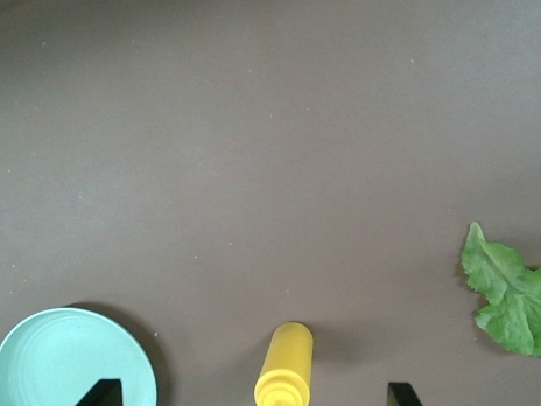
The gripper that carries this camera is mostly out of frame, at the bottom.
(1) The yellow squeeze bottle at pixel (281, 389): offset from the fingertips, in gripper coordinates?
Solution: Right: 0.3 in, down: 3.8 in, forward: 7.8 in
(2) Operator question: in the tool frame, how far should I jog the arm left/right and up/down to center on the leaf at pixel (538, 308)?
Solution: Right: 11.1 in, down: 2.5 in
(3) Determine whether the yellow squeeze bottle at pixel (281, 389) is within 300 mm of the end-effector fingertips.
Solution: Yes
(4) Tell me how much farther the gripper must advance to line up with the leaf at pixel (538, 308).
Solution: ~12.3 in
